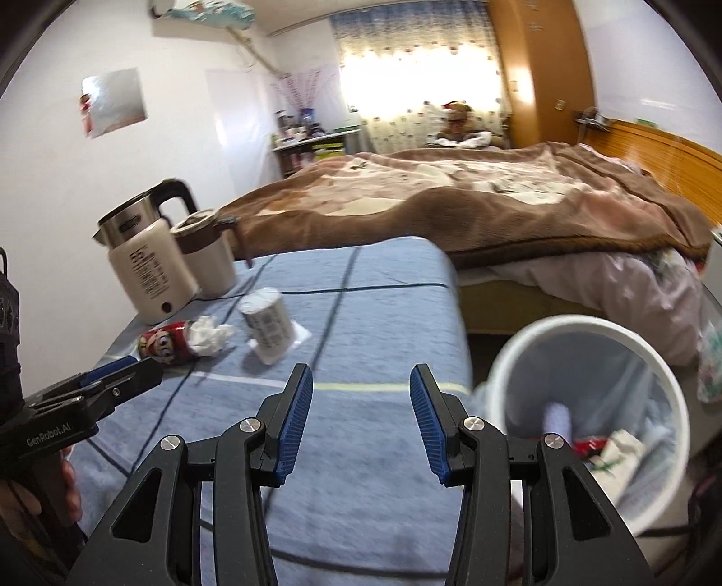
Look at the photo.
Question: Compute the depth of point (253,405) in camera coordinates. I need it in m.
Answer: around 0.24 m

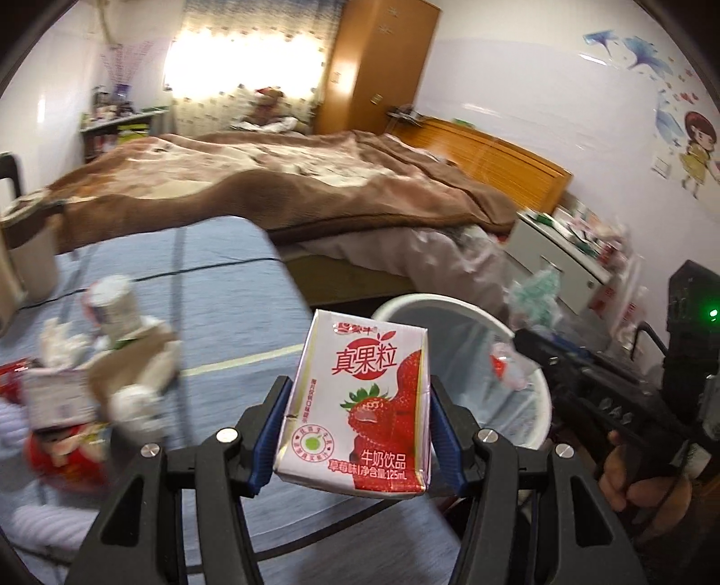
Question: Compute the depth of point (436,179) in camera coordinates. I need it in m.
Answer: around 1.16 m

